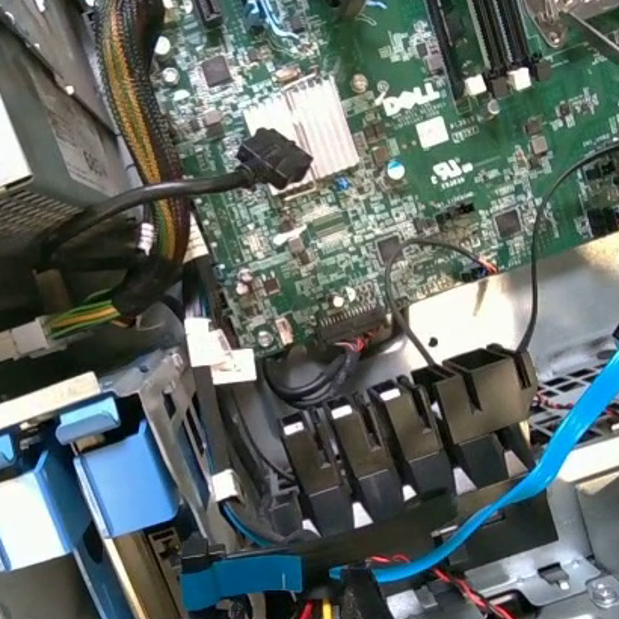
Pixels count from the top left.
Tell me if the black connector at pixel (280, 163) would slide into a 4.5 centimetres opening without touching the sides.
yes
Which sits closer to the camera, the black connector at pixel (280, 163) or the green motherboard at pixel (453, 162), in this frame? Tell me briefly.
I'd say the black connector.
